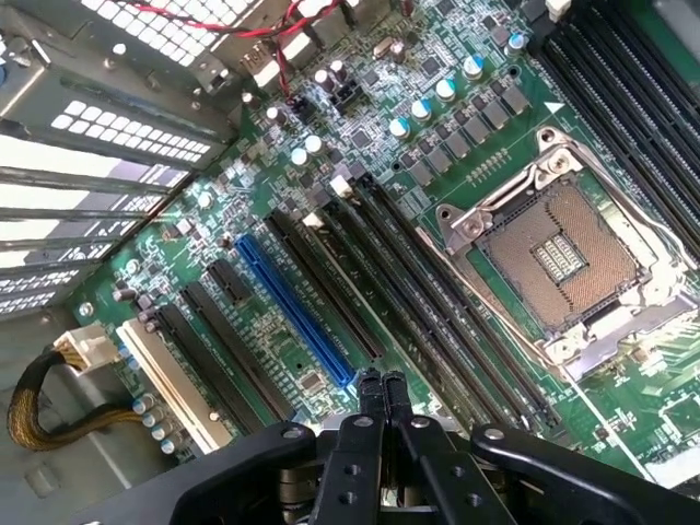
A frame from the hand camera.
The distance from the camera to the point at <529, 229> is eight inches.
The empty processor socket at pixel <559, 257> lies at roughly eight inches from the camera.
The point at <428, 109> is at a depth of eight inches.
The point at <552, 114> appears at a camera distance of eight inches.
